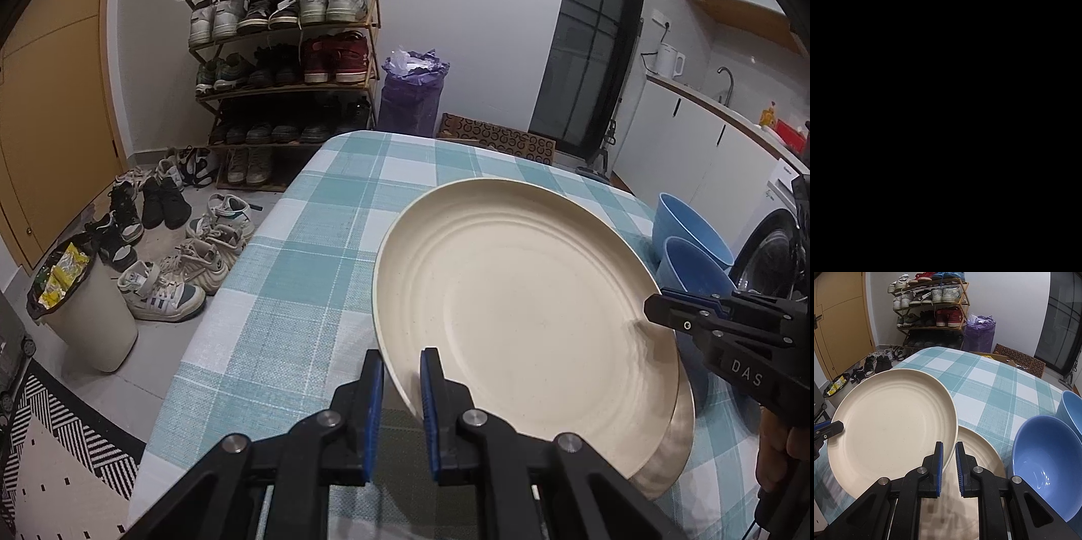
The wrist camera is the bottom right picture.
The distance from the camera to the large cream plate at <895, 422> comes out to seventeen centimetres.
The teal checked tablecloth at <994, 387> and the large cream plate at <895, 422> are twenty-eight centimetres apart.
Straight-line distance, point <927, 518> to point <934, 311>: one hundred eighteen centimetres.
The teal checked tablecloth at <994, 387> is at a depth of thirty-four centimetres.
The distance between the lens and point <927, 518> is thirteen centimetres.
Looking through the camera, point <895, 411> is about eighteen centimetres away.
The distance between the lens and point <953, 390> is thirty-two centimetres.
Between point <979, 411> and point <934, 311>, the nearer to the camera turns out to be point <979, 411>.
